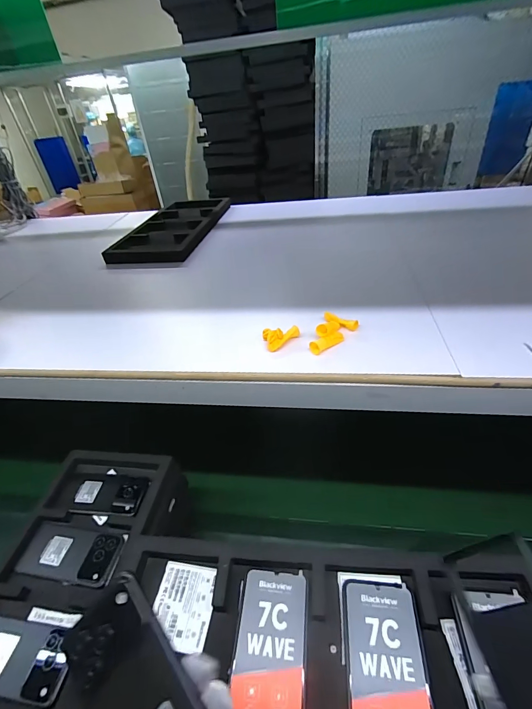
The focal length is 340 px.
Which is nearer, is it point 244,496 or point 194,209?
point 244,496

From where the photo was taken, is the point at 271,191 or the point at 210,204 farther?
the point at 271,191

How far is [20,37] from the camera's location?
1.096 m

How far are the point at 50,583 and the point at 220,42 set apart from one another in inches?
88.40

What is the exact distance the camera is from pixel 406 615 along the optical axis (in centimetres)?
36.5

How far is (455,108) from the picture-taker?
174.8cm

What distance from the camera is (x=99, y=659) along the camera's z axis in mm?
252

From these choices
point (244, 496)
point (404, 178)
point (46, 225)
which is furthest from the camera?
point (404, 178)

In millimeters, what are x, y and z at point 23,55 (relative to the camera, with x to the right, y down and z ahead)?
(-792, -977, 1107)

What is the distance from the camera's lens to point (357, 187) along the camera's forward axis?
1901 millimetres

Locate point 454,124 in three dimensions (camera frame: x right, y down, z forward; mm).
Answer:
(957, -1174, 1724)

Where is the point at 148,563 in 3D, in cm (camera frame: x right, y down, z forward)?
(-15.6, 27.7, 44.8)

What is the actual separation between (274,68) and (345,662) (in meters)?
2.254

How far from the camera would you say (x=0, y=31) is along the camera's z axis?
124.5cm

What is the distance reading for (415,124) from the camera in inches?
72.93

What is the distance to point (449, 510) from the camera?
2.423 feet

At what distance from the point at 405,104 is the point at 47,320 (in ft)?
6.653

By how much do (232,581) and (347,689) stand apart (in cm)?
15.6

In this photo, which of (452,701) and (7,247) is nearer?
(452,701)

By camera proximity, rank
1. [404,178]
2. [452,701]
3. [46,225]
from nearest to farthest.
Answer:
[452,701] → [46,225] → [404,178]

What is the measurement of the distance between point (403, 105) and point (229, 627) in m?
2.291

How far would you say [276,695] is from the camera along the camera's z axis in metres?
0.332

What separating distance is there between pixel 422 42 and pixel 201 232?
5.191 ft
